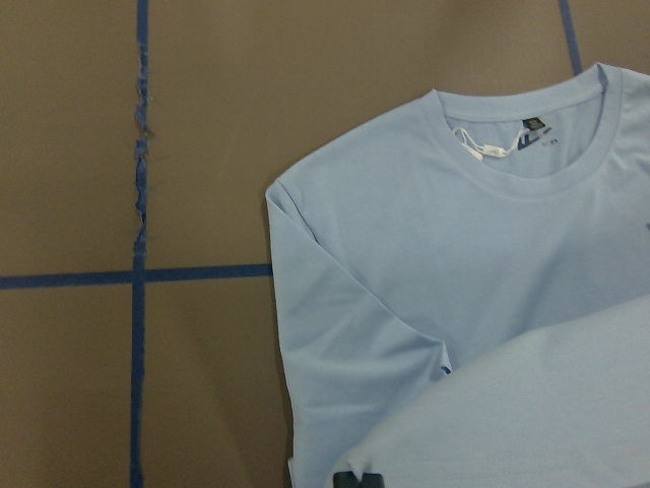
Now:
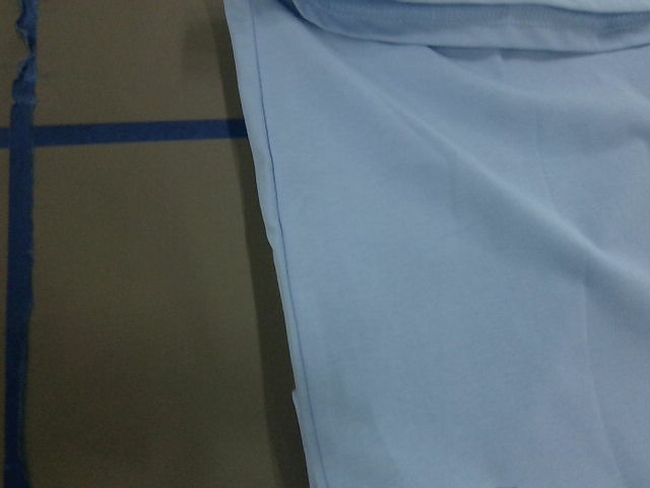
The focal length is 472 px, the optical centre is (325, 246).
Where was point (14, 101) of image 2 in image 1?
[134, 254]
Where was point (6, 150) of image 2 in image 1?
[130, 285]
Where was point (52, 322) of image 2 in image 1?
[153, 383]
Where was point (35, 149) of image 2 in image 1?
[146, 284]
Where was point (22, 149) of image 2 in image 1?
[139, 283]
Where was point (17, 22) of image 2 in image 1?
[137, 206]
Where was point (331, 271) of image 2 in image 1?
[308, 359]
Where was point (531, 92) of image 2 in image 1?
[449, 242]
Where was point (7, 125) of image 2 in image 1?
[131, 269]
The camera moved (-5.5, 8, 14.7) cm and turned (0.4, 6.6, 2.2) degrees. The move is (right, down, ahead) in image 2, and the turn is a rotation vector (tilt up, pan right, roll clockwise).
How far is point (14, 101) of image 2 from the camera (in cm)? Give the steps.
Match in image 1: (134, 254)
Lens distortion: small
With the camera's turn undone = (134, 254) rotated by (-0.4, -6.6, -2.2) degrees = (68, 267)
Parallax in y = 267 − 101 = 166 px
Pixels from centre = 267 − 246 = 21 px
Depth = (focal length × move down − pixels from centre × move ahead) / parallax = (472 × 8 − 21 × 14.7) / 166 = (3776 − 308.7) / 166 = 3467.3 / 166 = 20.9 cm
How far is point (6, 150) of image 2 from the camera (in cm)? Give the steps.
Match in image 1: (130, 285)
Lens distortion: small
With the camera's turn undone = (130, 285) rotated by (-0.4, -6.6, -2.2) degrees = (65, 300)
Parallax in y = 300 − 150 = 150 px
Pixels from centre = 300 − 246 = 54 px
Depth = (focal length × move down − pixels from centre × move ahead) / parallax = (472 × 8 − 54 × 14.7) / 150 = (3776 − 793.8) / 150 = 2982.2 / 150 = 19.9 cm
